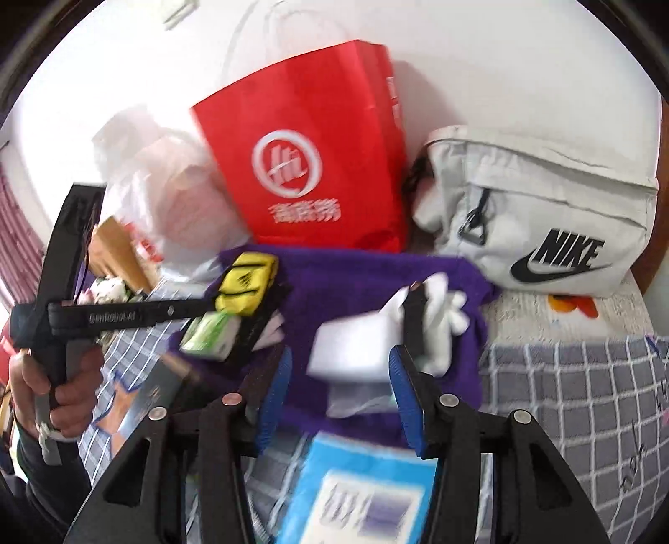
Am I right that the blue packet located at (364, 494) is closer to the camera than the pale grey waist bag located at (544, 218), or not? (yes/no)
Yes
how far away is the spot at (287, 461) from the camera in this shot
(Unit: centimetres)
19.1
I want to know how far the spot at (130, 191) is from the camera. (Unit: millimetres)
257
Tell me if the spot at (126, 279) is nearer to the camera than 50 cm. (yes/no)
No
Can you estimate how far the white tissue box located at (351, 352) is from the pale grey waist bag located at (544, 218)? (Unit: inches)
8.9
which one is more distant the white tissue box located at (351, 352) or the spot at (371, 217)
spot at (371, 217)
